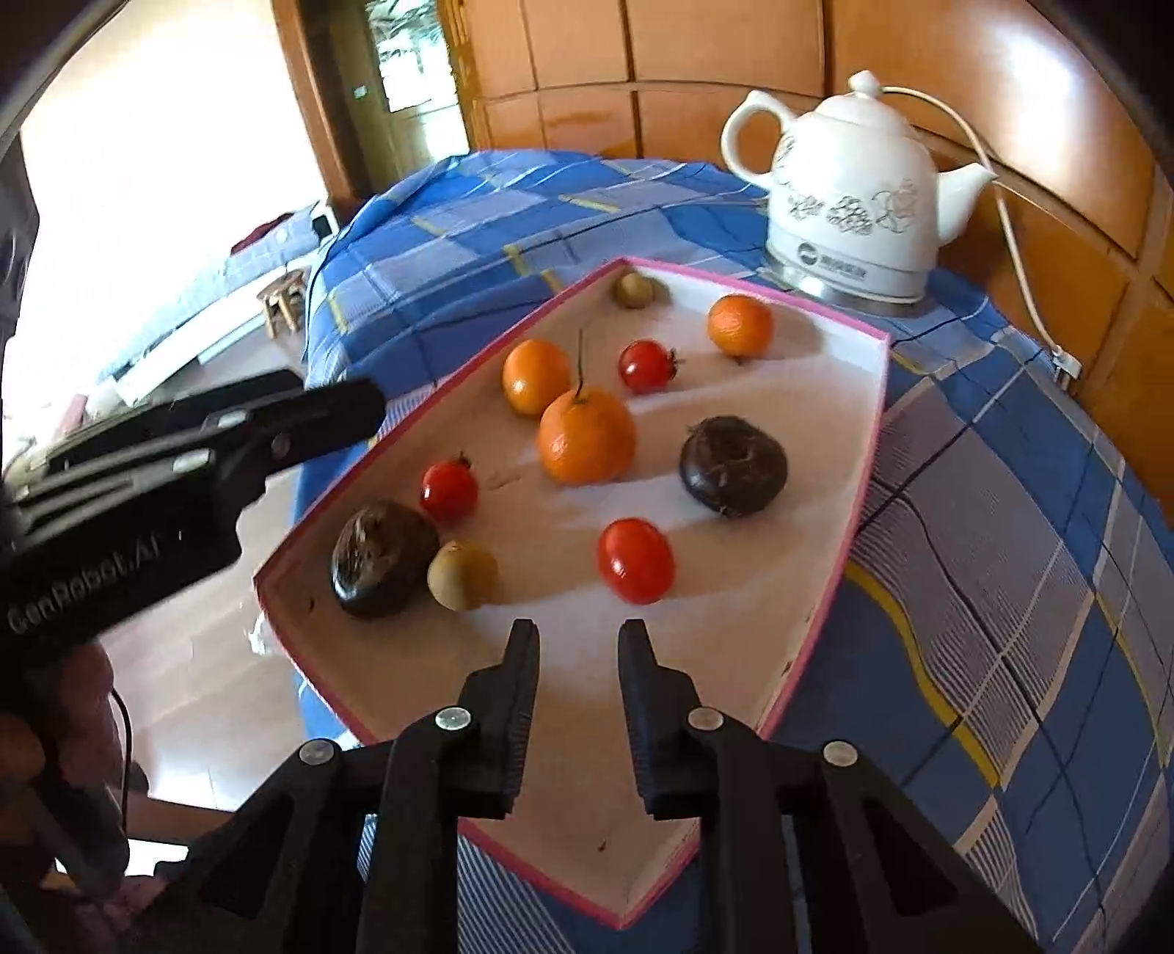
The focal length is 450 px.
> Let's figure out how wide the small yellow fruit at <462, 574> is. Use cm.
About 2.5 cm.
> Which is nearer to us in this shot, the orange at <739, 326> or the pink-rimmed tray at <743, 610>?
The pink-rimmed tray.
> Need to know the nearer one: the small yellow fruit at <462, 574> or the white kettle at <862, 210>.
The small yellow fruit.
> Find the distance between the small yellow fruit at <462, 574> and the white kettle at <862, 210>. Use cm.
About 33.4 cm.
